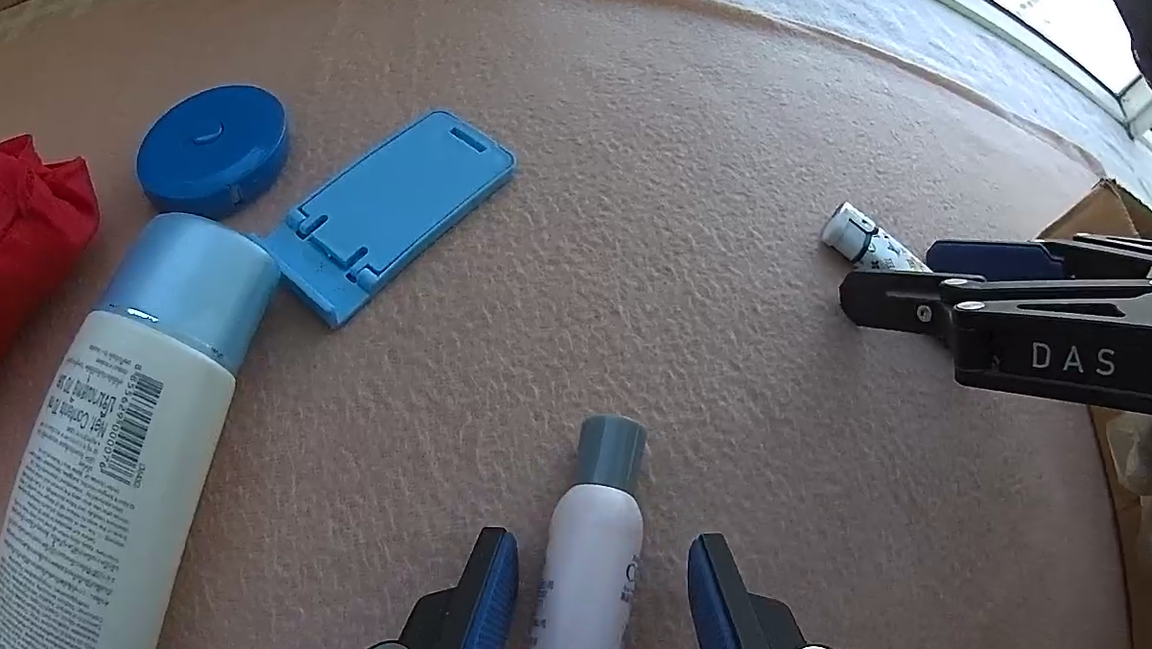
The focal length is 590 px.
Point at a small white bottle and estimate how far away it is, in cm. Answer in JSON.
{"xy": [578, 634], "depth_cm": 11.0}
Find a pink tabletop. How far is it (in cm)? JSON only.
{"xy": [696, 197], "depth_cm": 18.9}
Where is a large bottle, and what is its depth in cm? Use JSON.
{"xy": [111, 504], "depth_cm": 8.3}
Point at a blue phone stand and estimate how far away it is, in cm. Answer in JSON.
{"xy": [389, 211], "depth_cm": 14.9}
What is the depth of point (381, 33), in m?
0.19
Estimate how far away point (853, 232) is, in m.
0.19
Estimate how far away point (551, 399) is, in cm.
14.6
